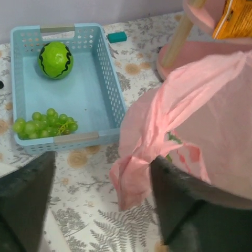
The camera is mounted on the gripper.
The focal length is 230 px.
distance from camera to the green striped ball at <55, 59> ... 19.4 in
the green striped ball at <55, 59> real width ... 3.0 in
